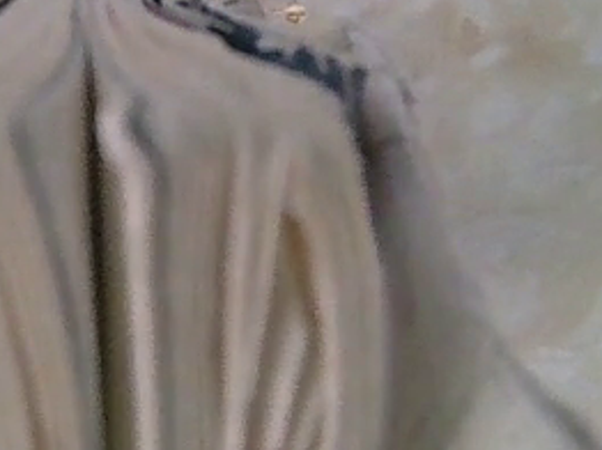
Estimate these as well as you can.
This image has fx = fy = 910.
From where this photo was taken, how far away is the point at (83, 106) (mm)? Digits only.
60

Measure the straight-line distance from the point at (240, 274) to the point at (479, 150). Answer in mm. Digits only.
373

I'd like the distance from the camera to the point at (240, 274). Answer in mm. Digits only.
60

In this picture, how far from the camera is the point at (313, 382) (mm)? Digits only.
63

From where this photo was taken, how far away is the point at (10, 88) (mm)? Digits only.
58

how far is it the point at (295, 187) to the point at (83, 106)
Answer in mm. Digits only.
15

